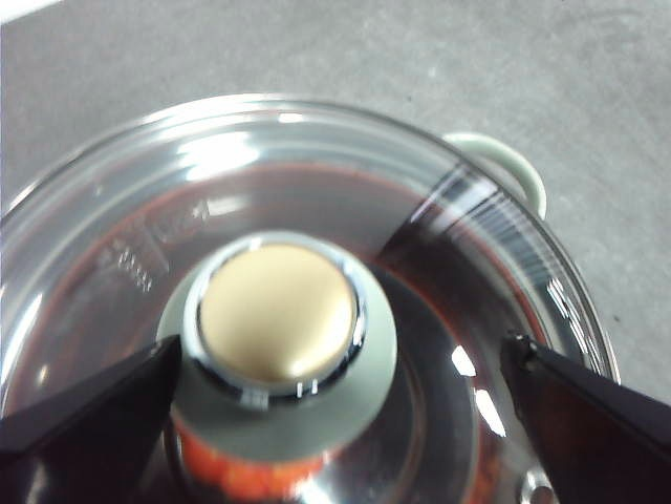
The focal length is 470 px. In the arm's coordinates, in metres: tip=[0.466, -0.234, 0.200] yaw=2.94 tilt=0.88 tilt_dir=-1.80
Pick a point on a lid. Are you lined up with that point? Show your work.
Lid: at (259, 209)
Where the gripper would land, going straight down: (342, 348)
Error right in the picture ≈ -0.037 m
Error up in the picture ≈ 0.087 m
Picture right, in the arm's axes = (cos(yaw), sin(yaw)) = (cos(2.94), sin(2.94)) = (-0.980, 0.200)
Picture up, in the arm's axes = (-sin(yaw), cos(yaw)) = (-0.200, -0.980)
Move = error right × picture right + error up × picture up = -0.037 × (-0.980, 0.200) + 0.087 × (-0.200, -0.980) = (0.019, -0.093) m
Goal = tip + move = (0.466, -0.234) + (0.019, -0.093) = (0.485, -0.327) m
Distance to move = √(0.019² + (-0.093)²) = 0.095 m
Lined up (within 0.02 m)? 0.095 ≥ 0.02, so no
